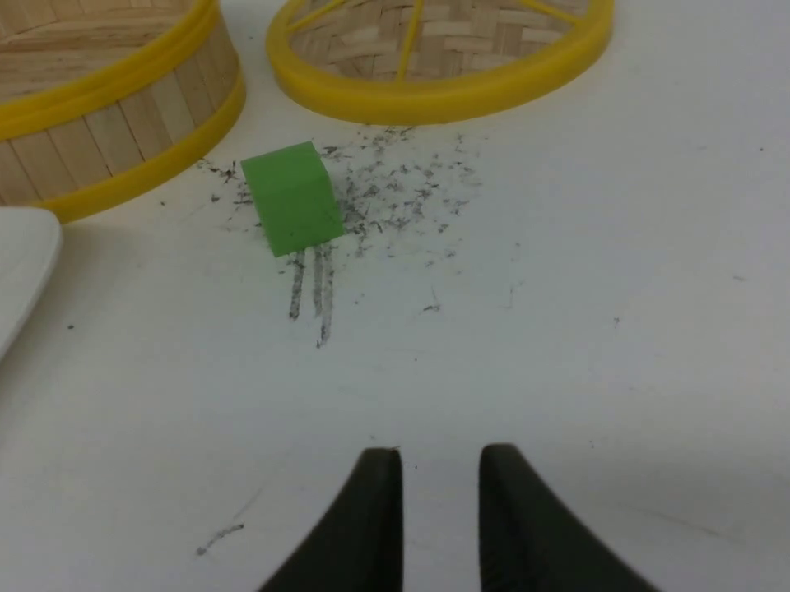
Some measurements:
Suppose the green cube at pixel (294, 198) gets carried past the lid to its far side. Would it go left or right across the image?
Right
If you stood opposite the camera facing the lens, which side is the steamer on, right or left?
Right
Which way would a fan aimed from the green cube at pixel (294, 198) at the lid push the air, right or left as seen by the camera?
Right
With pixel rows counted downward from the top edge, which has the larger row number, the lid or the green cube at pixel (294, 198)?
The green cube
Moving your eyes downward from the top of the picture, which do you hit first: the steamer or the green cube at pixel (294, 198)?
The steamer
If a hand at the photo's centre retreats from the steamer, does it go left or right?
Right
